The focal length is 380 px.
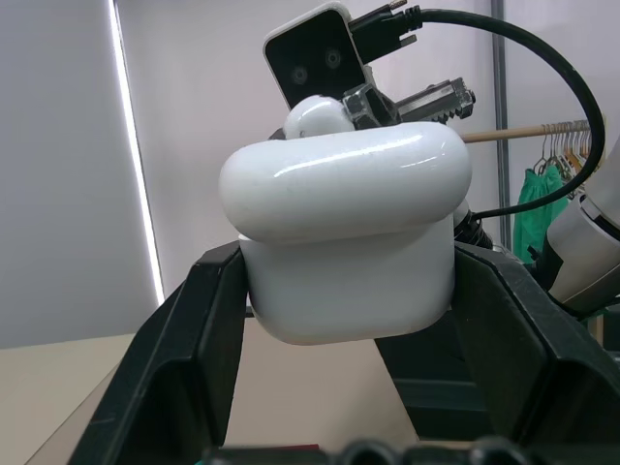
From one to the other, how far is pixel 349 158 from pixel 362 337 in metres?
0.045

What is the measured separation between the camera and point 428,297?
90 mm

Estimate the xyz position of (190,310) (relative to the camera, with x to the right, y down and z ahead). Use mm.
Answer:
(-21, 14, 68)

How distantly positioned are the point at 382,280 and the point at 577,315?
0.274 m

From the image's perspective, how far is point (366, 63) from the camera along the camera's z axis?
18.5 cm

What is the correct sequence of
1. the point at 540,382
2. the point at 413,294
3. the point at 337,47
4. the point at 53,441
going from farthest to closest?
the point at 53,441 > the point at 337,47 > the point at 413,294 > the point at 540,382

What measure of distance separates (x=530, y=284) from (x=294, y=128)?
2.93 inches

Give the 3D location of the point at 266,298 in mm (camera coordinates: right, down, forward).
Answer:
(-10, 16, 92)

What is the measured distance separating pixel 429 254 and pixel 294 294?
3.3 cm

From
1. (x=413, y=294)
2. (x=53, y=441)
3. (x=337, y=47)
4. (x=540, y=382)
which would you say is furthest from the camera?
(x=53, y=441)

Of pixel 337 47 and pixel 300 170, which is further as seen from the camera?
pixel 337 47

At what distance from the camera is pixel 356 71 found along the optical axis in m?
0.179

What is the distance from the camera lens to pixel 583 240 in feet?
0.850

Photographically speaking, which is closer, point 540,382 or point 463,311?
point 540,382

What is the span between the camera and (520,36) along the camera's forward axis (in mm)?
189

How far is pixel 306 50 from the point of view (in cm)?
17.7

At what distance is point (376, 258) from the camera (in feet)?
0.289

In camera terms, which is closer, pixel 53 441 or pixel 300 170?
pixel 300 170

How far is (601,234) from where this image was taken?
24.8 cm

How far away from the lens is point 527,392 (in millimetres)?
63

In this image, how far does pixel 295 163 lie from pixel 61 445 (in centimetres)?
49.6

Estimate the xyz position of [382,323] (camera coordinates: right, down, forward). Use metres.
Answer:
(0.017, 0.021, 0.092)
